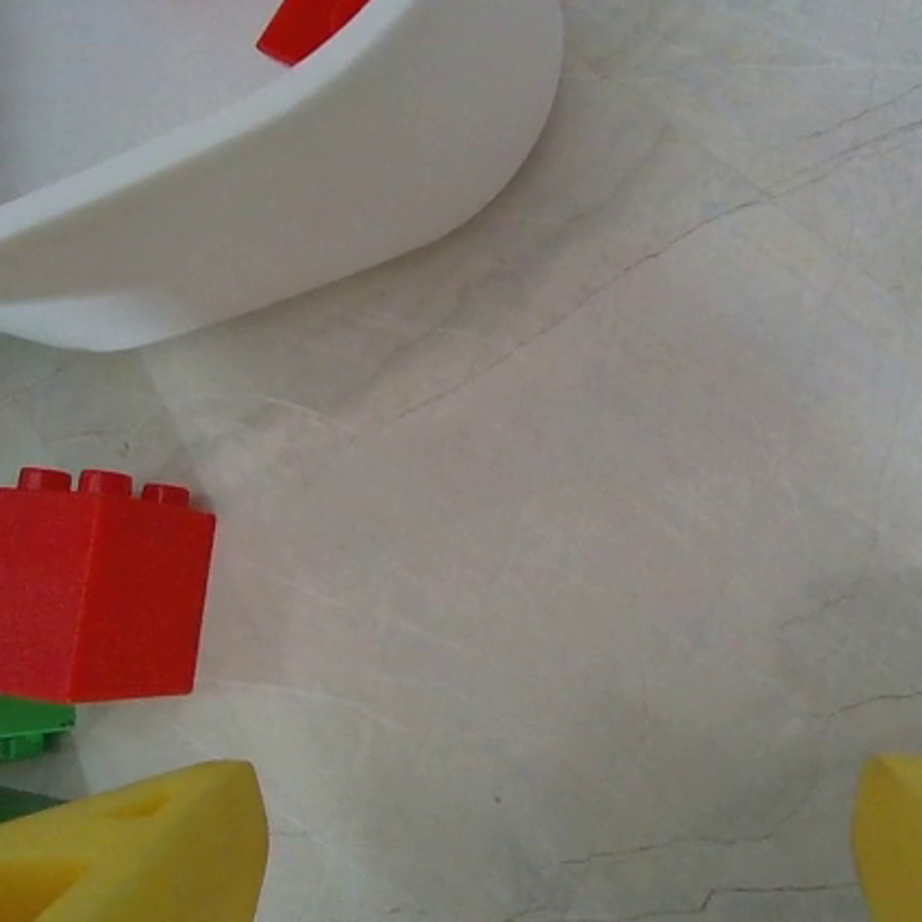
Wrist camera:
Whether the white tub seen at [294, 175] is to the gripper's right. No.
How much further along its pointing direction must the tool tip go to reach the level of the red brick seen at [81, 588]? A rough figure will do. 6 cm.
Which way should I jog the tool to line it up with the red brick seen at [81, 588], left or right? Left.
